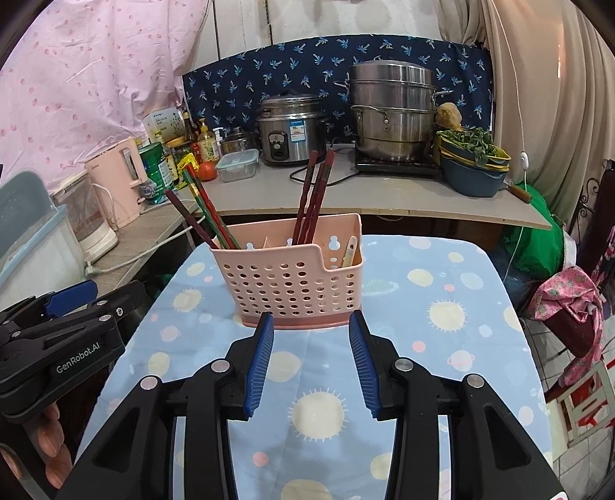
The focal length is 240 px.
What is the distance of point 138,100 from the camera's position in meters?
0.711

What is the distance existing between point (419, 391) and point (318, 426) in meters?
0.231

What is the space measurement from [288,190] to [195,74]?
2.908 ft

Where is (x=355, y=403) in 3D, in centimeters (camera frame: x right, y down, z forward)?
(5.6, 18.0, 24.4)

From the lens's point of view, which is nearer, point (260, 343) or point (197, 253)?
point (260, 343)

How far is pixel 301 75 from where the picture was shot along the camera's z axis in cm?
85.6

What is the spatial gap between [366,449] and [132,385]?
0.353 meters

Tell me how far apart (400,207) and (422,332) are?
33.3cm

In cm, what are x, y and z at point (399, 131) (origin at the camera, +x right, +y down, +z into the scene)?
(26.5, -34.5, 61.8)

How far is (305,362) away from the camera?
0.299 m

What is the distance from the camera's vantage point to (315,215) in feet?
0.981

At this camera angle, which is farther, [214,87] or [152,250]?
[214,87]

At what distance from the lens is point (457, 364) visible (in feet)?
0.836

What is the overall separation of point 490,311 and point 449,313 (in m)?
0.081

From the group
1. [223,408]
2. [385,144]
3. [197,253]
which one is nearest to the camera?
[223,408]

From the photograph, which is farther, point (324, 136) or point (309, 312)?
point (324, 136)

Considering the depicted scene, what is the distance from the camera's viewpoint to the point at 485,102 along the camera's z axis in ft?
2.189

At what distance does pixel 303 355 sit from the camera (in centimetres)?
30.9

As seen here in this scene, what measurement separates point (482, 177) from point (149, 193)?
3.427 ft

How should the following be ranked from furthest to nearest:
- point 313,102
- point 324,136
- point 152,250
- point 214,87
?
point 214,87, point 324,136, point 313,102, point 152,250

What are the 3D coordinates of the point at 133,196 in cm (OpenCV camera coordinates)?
(-53.1, -16.8, 59.9)

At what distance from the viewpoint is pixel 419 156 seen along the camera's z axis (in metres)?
0.687

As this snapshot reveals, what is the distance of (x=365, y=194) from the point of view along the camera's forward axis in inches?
24.46
